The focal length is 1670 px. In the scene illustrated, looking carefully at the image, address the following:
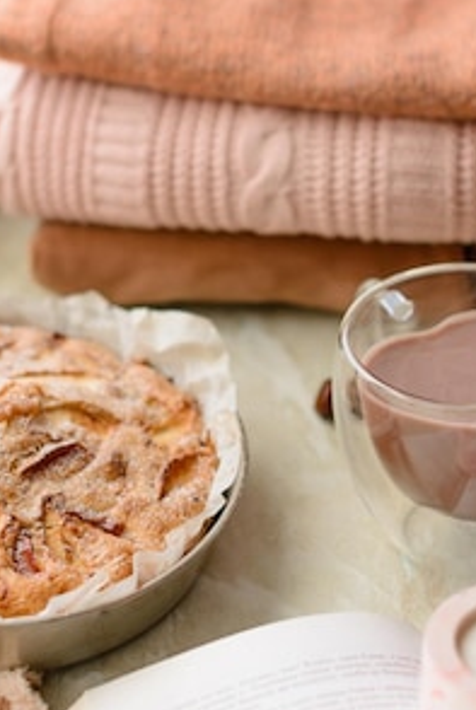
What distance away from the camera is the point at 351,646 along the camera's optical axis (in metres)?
0.77

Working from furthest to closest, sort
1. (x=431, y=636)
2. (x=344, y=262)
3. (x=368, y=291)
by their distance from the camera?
1. (x=344, y=262)
2. (x=368, y=291)
3. (x=431, y=636)

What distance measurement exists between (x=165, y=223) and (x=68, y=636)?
31cm

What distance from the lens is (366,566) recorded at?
849mm

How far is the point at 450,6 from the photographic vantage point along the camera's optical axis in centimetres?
102

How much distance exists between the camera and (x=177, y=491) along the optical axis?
2.72ft

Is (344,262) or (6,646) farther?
(344,262)

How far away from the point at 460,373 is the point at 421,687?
0.55 ft

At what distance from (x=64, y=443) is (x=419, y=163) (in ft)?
0.88

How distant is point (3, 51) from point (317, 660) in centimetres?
43

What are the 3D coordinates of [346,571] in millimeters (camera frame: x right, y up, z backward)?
(55, -110, -848)

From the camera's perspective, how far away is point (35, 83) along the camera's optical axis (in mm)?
1009

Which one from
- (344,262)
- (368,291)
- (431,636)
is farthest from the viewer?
(344,262)

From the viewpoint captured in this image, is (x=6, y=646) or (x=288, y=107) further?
(x=288, y=107)

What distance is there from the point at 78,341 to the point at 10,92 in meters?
0.18

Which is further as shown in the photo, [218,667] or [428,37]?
[428,37]

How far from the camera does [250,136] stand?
97cm

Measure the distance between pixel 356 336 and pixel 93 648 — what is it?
0.20 meters

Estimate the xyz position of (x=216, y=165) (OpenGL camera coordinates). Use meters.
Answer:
(-0.01, 0.11, -0.97)

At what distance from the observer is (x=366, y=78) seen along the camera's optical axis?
0.95m

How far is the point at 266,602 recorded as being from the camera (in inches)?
32.6

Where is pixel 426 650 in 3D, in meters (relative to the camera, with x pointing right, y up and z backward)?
(0.08, -0.12, -0.70)

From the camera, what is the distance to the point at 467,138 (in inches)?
37.6
